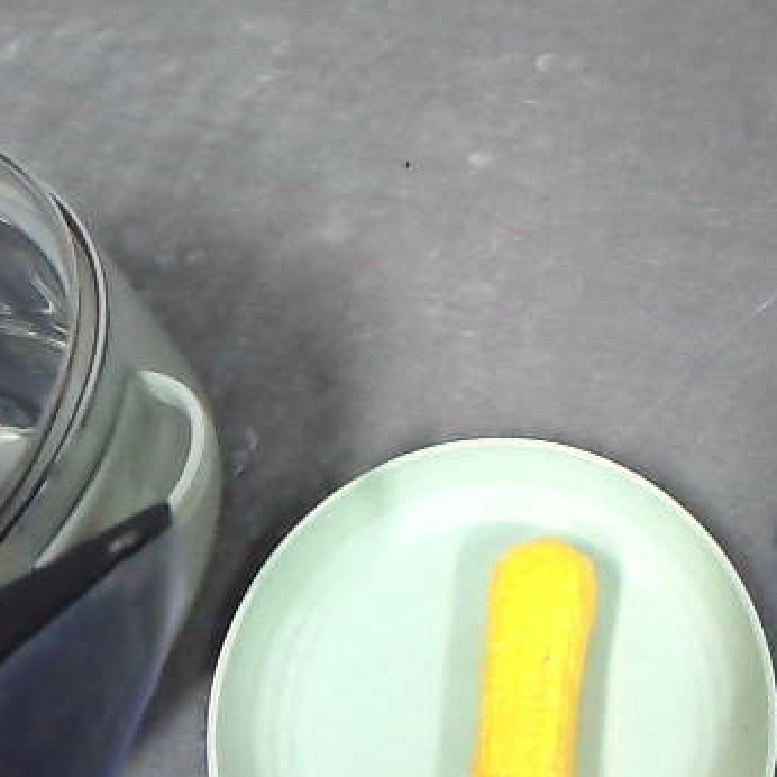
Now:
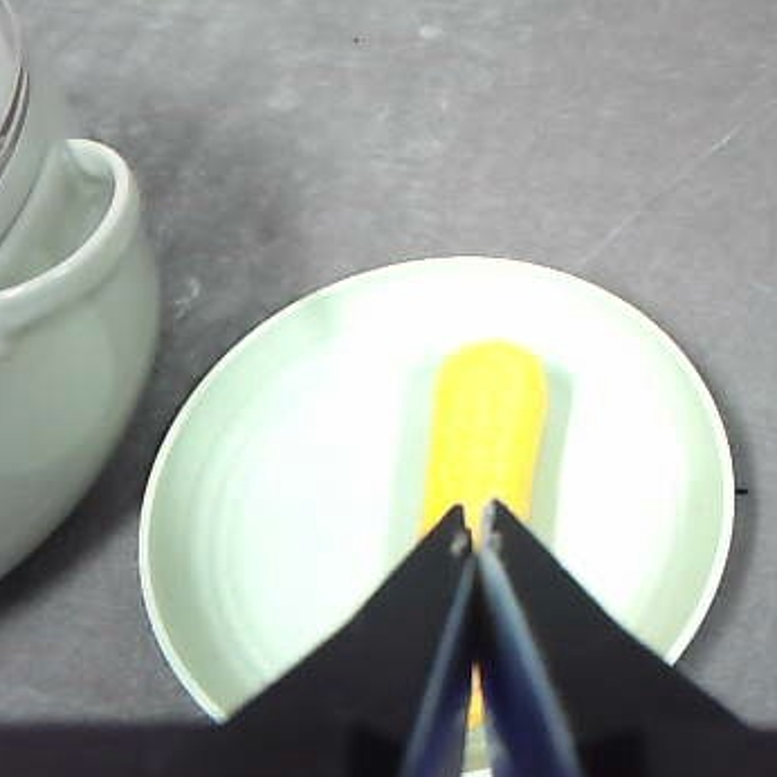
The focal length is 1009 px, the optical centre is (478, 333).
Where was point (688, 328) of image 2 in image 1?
[733, 513]
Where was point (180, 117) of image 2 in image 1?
[236, 245]
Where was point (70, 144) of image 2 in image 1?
[145, 377]
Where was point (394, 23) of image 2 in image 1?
[444, 147]
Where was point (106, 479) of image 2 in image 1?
[173, 655]
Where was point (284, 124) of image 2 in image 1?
[337, 258]
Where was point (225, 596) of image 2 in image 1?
out of view
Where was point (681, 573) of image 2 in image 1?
out of view
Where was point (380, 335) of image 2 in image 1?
[434, 511]
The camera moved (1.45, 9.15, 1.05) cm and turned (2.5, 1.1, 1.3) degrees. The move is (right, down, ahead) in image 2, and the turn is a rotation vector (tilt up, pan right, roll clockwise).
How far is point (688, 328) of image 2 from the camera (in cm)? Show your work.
Same point in image 1: (733, 513)
Lens distortion: small
Without the rotation = (733, 513) rotated by (-2.5, -1.1, -1.3) degrees = (719, 552)
Parallax in y = 552 - 328 = 224 px
Pixels from centre = 552 - 333 = 219 px
Depth = (focal length × move down - pixels from centre × move ahead) / parallax = (1009 × 9.15 - 219 × 1.05) / 224 = (9232.35 - 229.95) / 224 = 9002.4 / 224 = 40.2 cm
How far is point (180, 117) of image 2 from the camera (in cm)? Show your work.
Same point in image 1: (236, 245)
Lens distortion: small
Without the rotation = (236, 245) rotated by (-2.5, -1.1, -1.3) degrees = (215, 295)
Parallax in y = 295 - 117 = 178 px
Pixels from centre = 295 - 333 = -38 px
Depth = (focal length × move down - pixels from centre × move ahead) / parallax = (1009 × 9.15 - (-38) × 1.05) / 178 = (9232.35 - (-39.9)) / 178 = 9272.25 / 178 = 52.1 cm
